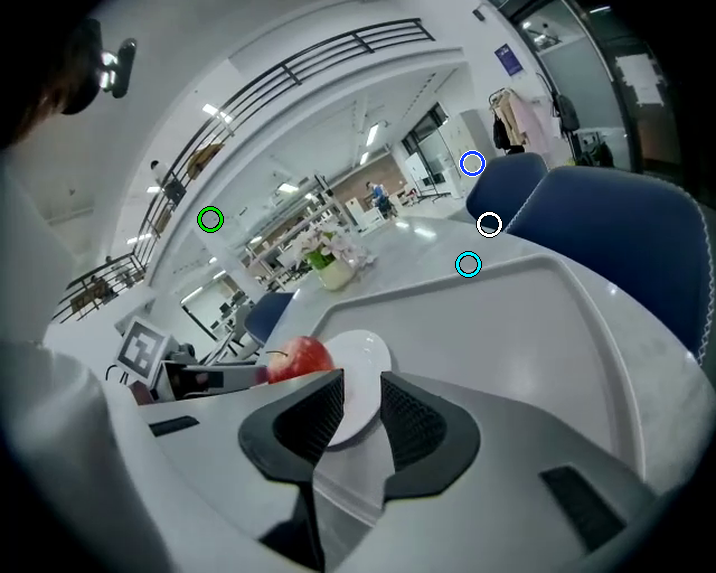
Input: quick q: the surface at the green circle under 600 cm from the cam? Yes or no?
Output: Yes.
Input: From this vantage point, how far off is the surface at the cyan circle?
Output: Approx. 25.3 cm.
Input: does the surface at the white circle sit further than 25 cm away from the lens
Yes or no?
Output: Yes.
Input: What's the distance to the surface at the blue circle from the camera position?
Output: Approx. 241.2 cm.
